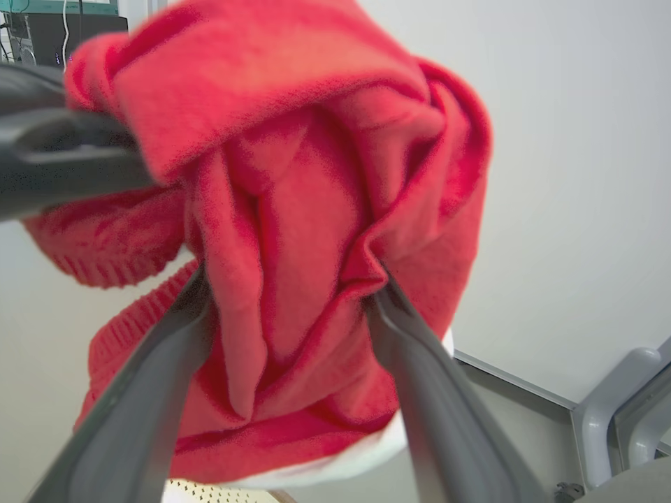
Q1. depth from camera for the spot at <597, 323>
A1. 57.0 cm

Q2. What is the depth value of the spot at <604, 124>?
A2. 45.4 cm

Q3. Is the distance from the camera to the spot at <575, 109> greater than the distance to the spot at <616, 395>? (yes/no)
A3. no

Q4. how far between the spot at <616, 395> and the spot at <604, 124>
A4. 45.4 cm

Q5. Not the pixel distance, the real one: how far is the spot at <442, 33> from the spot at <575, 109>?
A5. 19.8 cm

